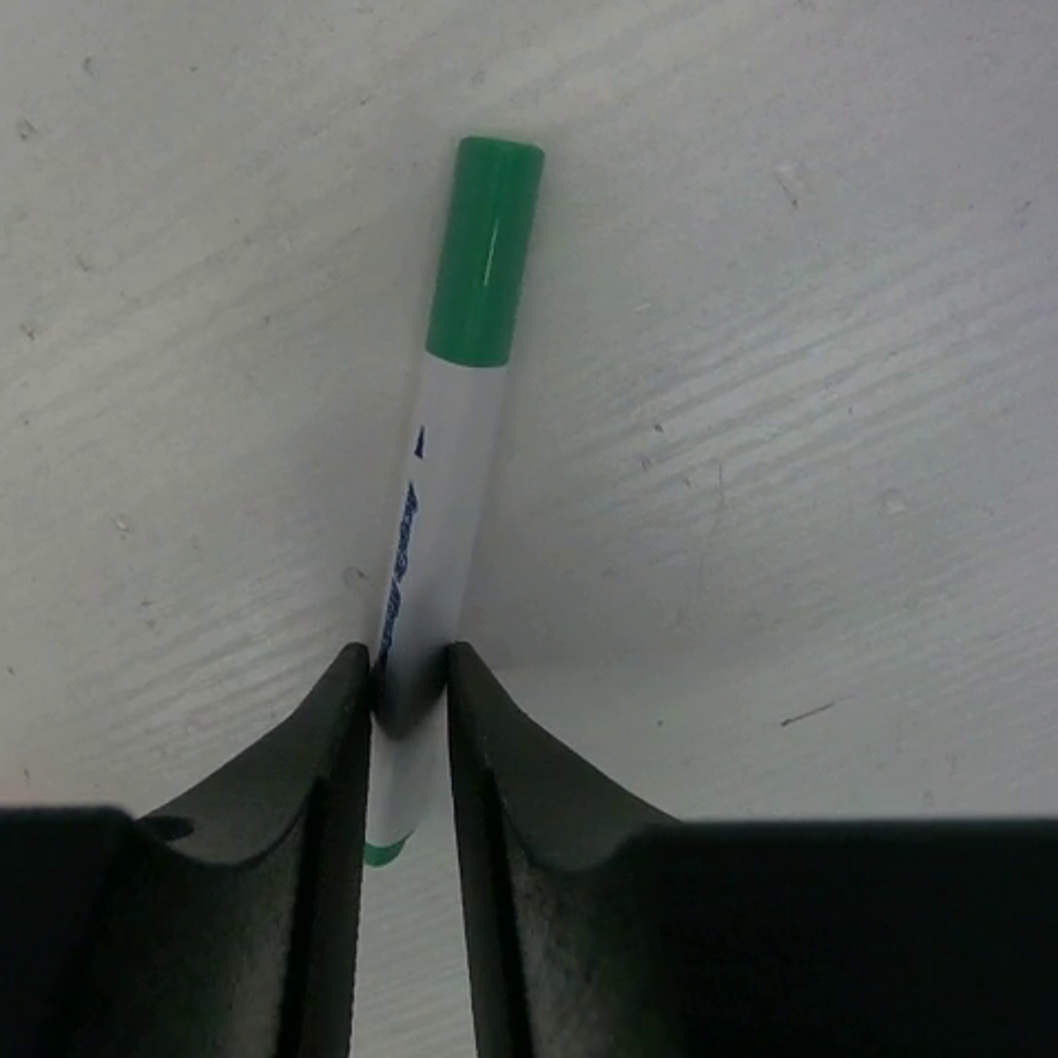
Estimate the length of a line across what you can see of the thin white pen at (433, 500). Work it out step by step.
Real size ≈ 1.3 cm
Endpoints: (403, 496), (482, 509)
Size in the image = √((482 − 403)² + (509 − 496)²) = 80 px
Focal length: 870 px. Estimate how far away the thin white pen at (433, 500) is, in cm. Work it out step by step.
Distance from the camera = focal length × real size ÷ size in the image = 870 × 1.3 ÷ 80 = 14.1 cm
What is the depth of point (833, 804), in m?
0.159
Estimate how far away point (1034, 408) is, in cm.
13.2
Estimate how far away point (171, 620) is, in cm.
15.3
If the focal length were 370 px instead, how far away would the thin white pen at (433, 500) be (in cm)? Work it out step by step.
Distance from the camera = focal length × real size ÷ size in the image = 370 × 1.3 ÷ 80 = 6.0 cm
